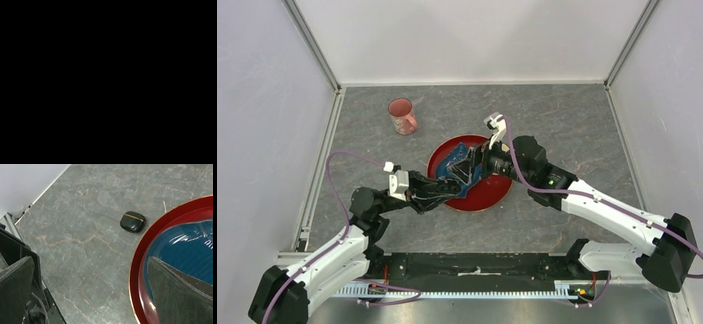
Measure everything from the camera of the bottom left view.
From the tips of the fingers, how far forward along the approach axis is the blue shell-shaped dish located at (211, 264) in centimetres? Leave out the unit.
8.8

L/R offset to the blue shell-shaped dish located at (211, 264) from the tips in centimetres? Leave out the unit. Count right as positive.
19.1

